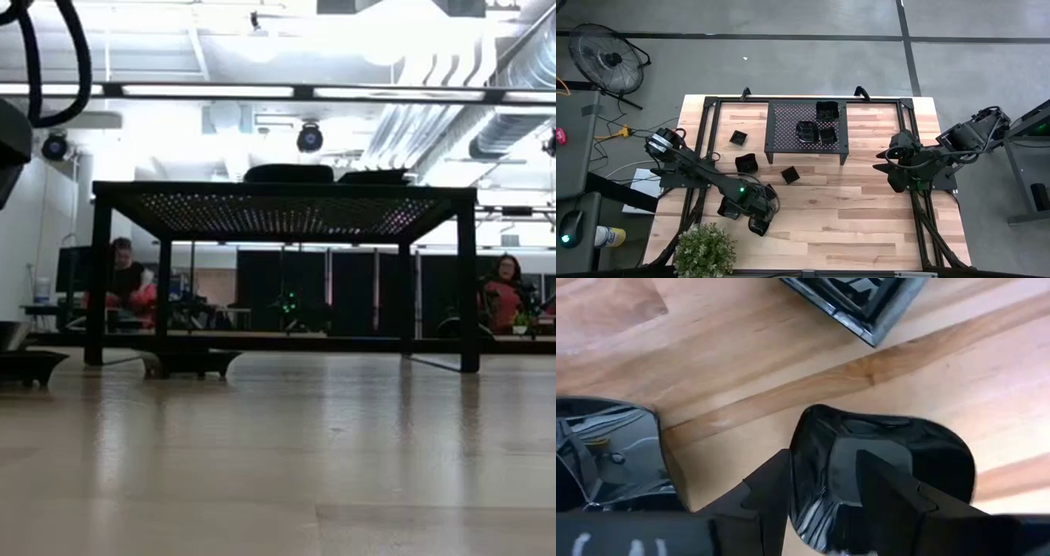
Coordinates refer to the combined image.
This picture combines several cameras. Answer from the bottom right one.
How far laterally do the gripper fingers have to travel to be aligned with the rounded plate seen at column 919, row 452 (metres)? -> right by 0.038
